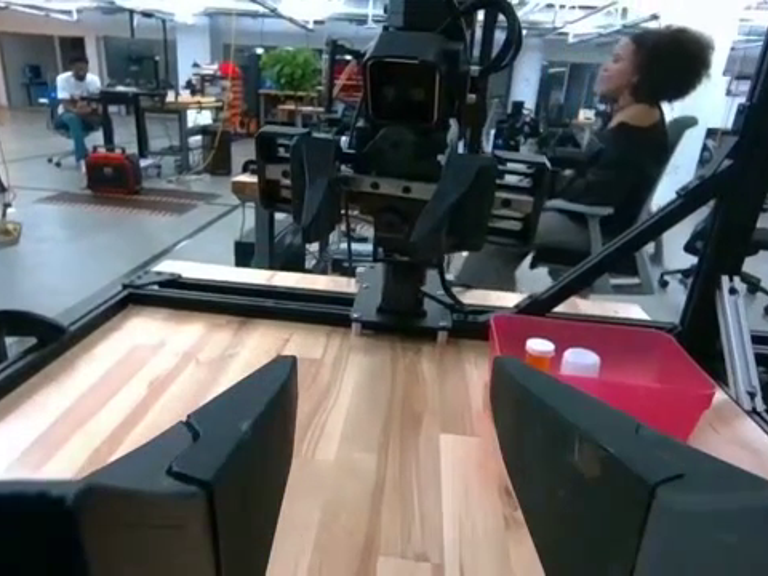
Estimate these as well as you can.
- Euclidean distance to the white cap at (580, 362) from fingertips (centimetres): 43
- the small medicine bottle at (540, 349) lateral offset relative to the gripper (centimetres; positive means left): -17
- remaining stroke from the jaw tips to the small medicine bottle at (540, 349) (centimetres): 36
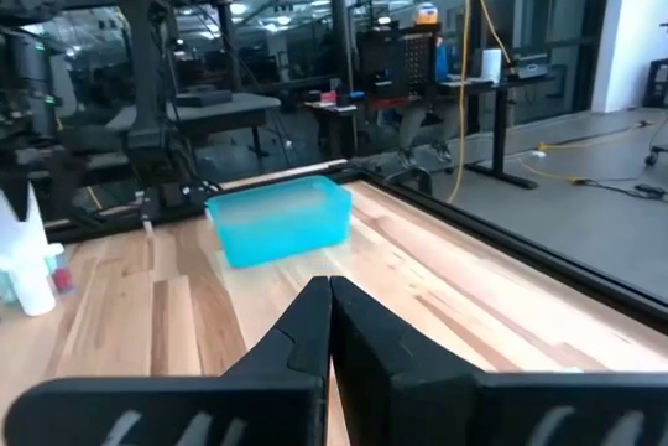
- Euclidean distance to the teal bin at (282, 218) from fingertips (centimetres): 40
